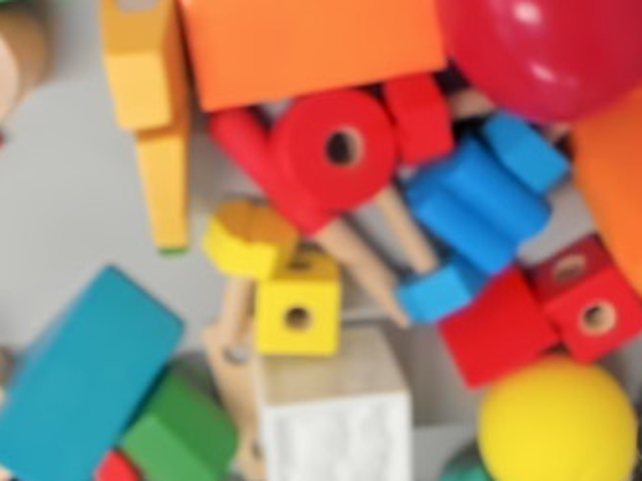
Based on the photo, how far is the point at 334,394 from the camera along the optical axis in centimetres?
37.4

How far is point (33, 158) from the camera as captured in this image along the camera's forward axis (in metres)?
0.38

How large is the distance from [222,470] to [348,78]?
0.555 ft

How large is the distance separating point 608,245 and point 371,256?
0.09 m

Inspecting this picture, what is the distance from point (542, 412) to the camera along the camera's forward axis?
38.3cm

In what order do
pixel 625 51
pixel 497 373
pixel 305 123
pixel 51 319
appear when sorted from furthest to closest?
pixel 51 319
pixel 497 373
pixel 305 123
pixel 625 51

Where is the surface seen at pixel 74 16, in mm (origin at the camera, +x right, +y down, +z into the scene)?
(-92, -84, 359)

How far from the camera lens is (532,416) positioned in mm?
384

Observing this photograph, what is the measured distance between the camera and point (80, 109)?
375 millimetres

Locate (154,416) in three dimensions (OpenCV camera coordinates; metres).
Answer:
(-0.066, 0.070, 0.395)

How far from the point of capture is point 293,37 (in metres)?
0.35

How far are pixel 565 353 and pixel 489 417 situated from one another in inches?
1.54

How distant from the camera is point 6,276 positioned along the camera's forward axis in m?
0.41

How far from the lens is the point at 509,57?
307mm

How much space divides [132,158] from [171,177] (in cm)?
4.6

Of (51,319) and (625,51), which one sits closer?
(625,51)

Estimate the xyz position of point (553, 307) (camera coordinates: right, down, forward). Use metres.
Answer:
(0.089, 0.025, 0.382)

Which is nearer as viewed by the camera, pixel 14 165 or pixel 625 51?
pixel 625 51

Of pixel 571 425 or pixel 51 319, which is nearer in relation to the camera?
pixel 571 425

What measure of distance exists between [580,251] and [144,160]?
17.7 cm

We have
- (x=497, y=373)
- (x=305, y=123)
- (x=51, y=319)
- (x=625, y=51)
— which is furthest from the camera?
(x=51, y=319)

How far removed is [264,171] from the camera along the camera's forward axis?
14.56 inches

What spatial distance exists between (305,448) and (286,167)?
10.7cm
